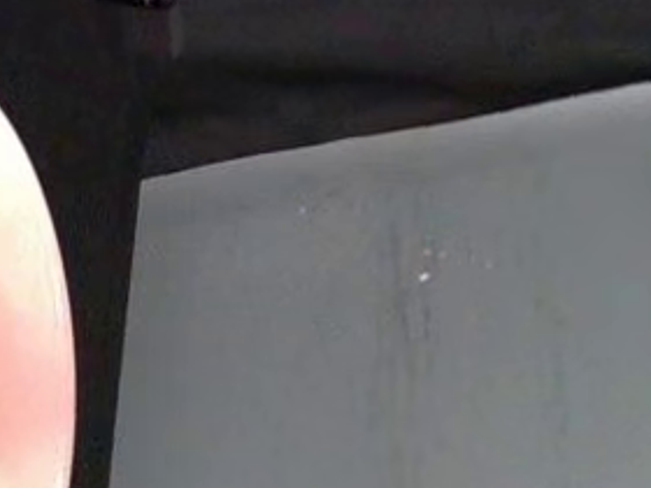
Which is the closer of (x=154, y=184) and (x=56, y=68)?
(x=56, y=68)

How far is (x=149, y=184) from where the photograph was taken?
0.968 metres

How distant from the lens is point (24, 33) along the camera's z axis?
42.9 centimetres

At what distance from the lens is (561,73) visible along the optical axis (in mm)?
869

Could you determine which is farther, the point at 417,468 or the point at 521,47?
the point at 521,47

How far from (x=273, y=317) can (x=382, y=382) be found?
0.122m

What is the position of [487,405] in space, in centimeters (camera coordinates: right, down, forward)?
(13.6, 13.9, 79.9)

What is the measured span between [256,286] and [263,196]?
105mm

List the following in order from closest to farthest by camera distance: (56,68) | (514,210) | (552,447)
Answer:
(56,68) < (552,447) < (514,210)

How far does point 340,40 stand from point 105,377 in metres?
0.496

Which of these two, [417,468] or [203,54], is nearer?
[417,468]

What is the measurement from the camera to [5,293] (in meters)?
0.243

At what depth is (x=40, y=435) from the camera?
241 mm

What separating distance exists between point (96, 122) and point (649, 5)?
1.881ft

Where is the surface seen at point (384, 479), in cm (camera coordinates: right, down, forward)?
(4.9, 19.9, 77.2)

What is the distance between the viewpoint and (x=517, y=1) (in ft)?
2.905

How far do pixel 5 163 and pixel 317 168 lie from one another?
731 millimetres

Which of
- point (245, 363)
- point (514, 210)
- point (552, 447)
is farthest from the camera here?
point (514, 210)

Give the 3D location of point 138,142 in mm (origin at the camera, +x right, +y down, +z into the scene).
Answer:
(-123, -66, 595)

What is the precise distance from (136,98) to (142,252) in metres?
0.350

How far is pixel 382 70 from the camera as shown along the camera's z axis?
87.5 cm

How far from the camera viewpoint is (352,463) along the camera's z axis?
78.2 cm

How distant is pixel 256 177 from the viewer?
0.954 m
